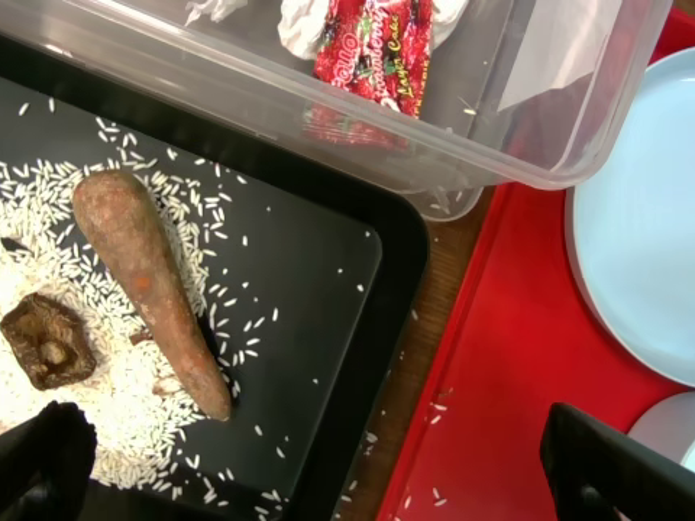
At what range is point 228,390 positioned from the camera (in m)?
0.22

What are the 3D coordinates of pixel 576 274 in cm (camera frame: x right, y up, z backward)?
(12.2, -0.7, -25.9)

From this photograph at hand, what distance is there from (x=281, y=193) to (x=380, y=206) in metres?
0.05

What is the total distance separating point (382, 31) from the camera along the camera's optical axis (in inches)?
8.49

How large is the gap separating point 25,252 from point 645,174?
0.33 metres

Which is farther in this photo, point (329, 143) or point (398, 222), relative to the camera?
point (398, 222)

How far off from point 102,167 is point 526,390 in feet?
0.81

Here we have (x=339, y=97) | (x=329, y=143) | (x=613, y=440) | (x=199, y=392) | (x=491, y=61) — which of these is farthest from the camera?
(x=491, y=61)

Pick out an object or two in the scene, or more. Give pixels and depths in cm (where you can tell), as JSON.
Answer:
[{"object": "black tray", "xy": [317, 275], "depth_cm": 23.9}, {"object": "wrapper", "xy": [377, 42], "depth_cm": 21.8}, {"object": "clear tub", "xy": [535, 100]}, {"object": "brown stick", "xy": [151, 290], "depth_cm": 19.8}]

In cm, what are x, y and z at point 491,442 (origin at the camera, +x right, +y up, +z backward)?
(7.7, -9.8, -25.8)

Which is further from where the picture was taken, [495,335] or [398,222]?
[495,335]

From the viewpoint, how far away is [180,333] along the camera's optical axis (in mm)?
205

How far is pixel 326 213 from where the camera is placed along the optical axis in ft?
0.79

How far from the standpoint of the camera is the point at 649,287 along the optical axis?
0.890 feet

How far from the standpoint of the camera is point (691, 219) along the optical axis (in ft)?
0.91

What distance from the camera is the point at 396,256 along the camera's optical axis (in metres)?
0.23

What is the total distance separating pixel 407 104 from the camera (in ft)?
0.72

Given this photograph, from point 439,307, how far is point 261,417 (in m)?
0.11
